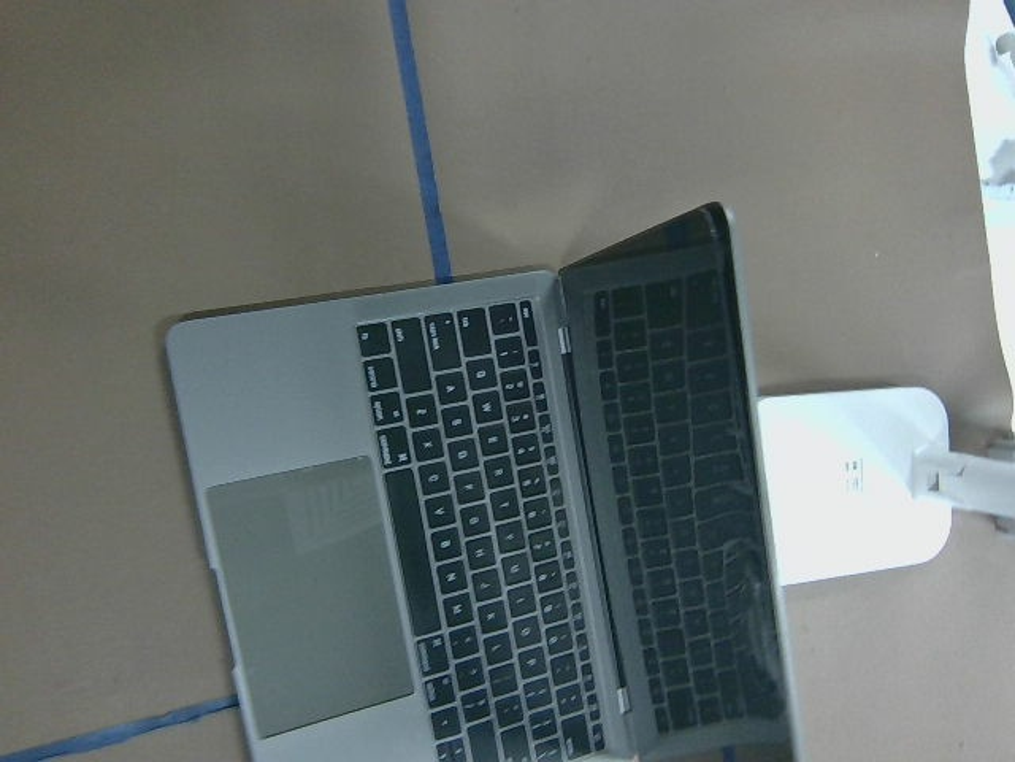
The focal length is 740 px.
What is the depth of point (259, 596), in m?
0.390
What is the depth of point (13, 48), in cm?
35.1
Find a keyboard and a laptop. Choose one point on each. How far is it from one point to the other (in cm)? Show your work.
Keyboard: pixel (460, 405), depth ≈ 41.7 cm
Laptop: pixel (481, 492), depth ≈ 42.2 cm
Difference across the image ≈ 5.1 cm
Depth difference = 42.2 − 41.7 = 0.5 cm
Distance = √(difference across the image² + depth difference²) = √(5.1² + 0.5²) = 5.1 cm
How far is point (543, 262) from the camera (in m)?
0.435
